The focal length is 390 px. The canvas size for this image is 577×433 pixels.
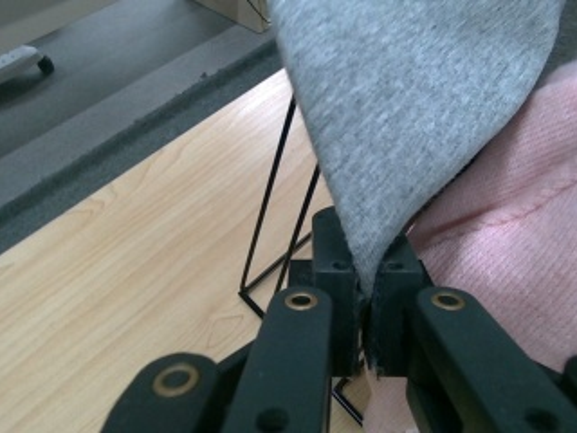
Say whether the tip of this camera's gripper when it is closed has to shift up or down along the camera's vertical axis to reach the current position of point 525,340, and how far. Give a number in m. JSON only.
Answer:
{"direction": "down", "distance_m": 0.029}

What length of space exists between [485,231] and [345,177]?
6.5 cm

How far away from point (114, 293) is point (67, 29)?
71.83 inches

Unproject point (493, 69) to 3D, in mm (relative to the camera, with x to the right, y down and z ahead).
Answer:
(46, -33, 85)

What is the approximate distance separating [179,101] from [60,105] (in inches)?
16.89

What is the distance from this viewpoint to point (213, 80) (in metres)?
1.40

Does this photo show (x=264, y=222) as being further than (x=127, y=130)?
No

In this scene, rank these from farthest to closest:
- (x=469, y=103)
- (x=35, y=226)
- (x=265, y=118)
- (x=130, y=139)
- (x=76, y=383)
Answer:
(x=130, y=139) > (x=35, y=226) > (x=265, y=118) > (x=76, y=383) > (x=469, y=103)

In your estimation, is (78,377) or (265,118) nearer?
(78,377)

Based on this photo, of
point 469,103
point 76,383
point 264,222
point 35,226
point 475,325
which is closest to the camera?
point 475,325

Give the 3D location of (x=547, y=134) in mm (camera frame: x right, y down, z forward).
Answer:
(76, -24, 110)

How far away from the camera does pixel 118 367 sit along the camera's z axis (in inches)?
10.39

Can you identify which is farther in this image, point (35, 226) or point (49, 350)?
point (35, 226)

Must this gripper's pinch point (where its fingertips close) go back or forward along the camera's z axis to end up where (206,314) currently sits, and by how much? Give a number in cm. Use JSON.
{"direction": "forward", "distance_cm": 16.6}

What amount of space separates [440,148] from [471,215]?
0.172 ft

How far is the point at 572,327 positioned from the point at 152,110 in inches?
54.95

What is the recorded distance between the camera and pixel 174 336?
0.27 metres

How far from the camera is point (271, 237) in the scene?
30.9 centimetres

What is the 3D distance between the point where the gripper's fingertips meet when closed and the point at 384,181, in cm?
3.2

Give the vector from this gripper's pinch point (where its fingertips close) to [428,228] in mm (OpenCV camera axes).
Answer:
(29, -3, 13)

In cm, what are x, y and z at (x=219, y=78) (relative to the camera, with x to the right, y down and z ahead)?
(-24.5, -49.1, 139.9)

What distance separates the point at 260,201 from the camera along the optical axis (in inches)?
13.03

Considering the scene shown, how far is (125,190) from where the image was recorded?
355mm

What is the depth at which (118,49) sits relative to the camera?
1.57 meters

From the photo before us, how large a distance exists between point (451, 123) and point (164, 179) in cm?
31.2

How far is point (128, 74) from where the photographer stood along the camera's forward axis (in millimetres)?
1461

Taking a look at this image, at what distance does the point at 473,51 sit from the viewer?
85 millimetres
